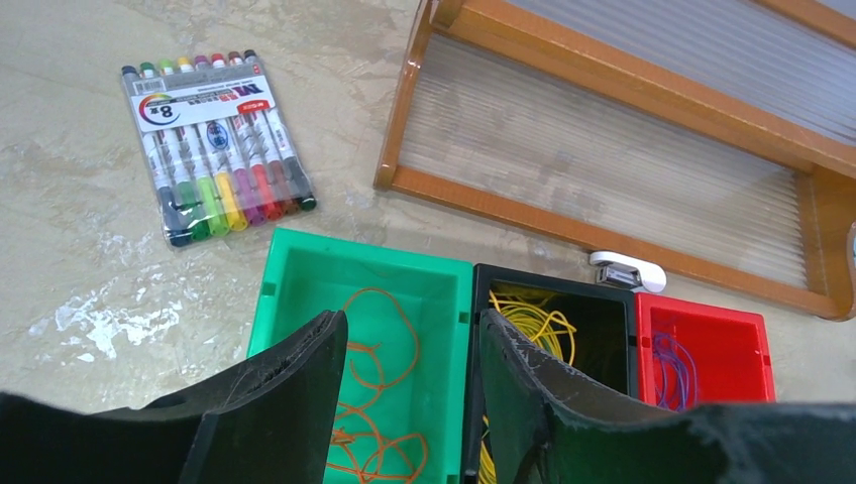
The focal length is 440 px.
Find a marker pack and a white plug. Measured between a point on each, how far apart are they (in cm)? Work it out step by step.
Marker pack: at (230, 180), depth ≈ 30.8 cm
White plug: at (628, 272), depth ≈ 37.9 cm
Offset across the image ≈ 32.3 cm
Depth offset = 37.9 - 30.8 = 7.1 cm
Total distance = √(offset across the image² + depth offset²) = √(32.3² + 7.1²) = 33.1 cm
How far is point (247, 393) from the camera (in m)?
0.076
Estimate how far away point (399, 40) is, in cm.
40.1
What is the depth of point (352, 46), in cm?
38.4
